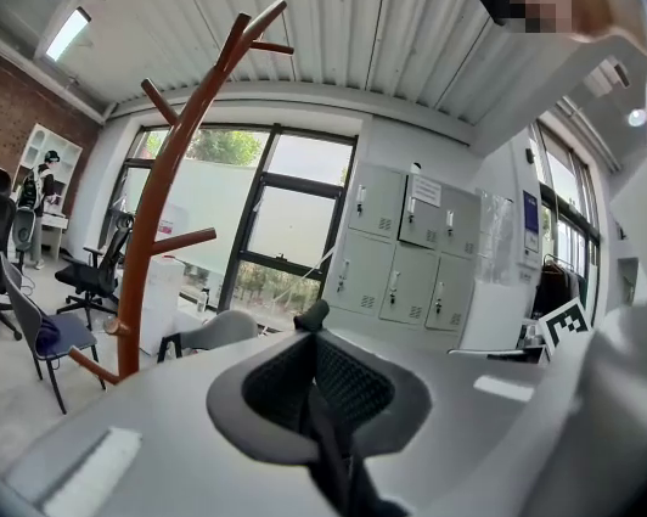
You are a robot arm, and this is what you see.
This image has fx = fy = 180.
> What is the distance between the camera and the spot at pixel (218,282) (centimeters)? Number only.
177.0
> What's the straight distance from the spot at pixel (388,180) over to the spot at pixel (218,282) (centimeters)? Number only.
183.8
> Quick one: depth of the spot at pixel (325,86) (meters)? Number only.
1.410
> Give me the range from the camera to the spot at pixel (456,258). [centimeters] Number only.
101.4
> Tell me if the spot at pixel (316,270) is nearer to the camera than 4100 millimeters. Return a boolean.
true
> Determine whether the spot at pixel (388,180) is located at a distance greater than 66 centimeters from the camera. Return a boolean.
true
